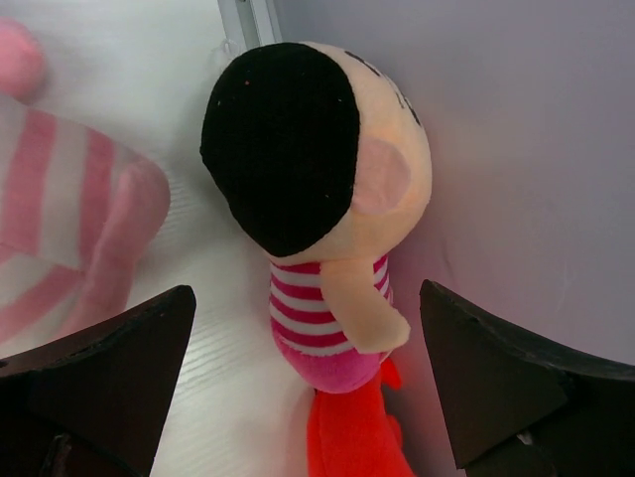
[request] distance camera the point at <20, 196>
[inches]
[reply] 4.4
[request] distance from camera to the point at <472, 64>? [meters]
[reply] 0.157
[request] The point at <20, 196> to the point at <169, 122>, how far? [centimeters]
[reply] 10.2
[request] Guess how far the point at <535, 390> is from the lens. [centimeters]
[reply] 6.9
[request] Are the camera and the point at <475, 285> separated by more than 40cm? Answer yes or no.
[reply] no
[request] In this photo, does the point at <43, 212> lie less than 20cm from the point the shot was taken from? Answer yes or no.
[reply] yes
